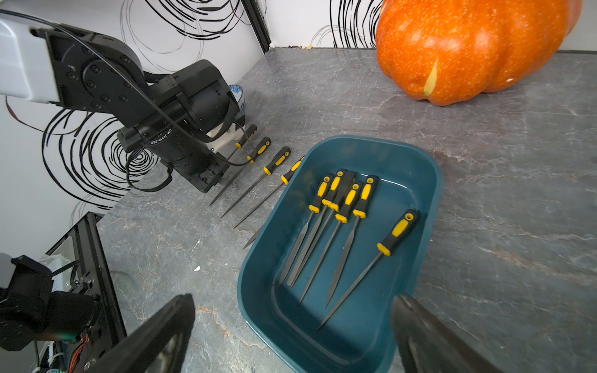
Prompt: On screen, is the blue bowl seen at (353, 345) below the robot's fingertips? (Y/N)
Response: Y.

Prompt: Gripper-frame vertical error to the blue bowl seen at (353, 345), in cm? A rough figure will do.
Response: 15 centimeters down.

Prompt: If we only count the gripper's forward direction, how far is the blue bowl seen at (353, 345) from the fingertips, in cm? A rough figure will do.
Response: 6 centimeters.

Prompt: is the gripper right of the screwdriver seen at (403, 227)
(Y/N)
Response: N.

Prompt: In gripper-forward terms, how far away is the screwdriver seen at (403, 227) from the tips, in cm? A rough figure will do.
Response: 14 centimeters.

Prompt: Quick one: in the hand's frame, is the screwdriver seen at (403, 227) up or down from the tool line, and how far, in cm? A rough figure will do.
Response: 6 centimeters down.

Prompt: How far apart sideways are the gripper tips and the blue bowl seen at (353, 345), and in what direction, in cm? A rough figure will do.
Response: 6 centimeters right.

